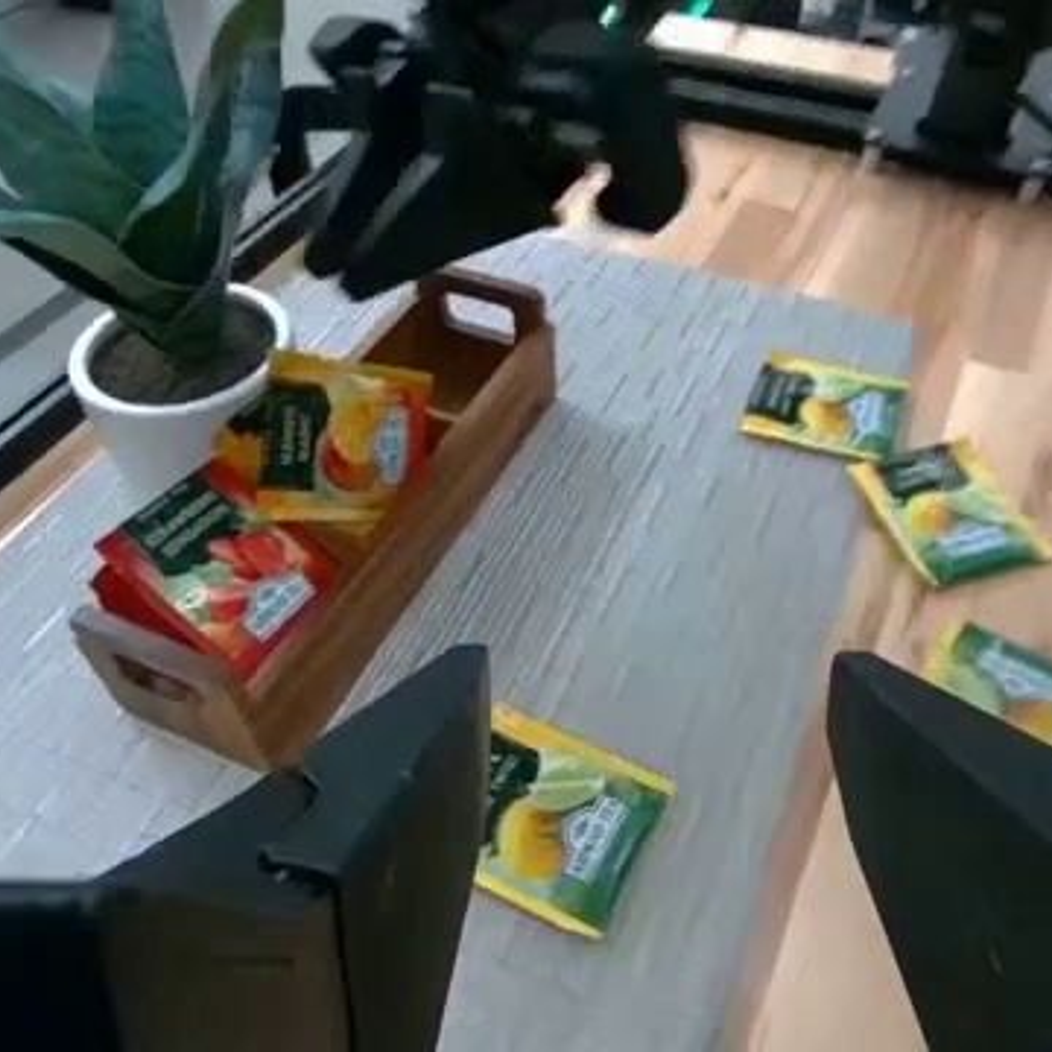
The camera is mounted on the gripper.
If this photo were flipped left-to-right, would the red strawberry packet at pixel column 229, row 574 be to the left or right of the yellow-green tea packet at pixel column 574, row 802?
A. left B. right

B

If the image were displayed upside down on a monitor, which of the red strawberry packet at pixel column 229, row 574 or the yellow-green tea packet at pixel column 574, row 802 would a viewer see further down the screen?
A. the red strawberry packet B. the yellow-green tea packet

A

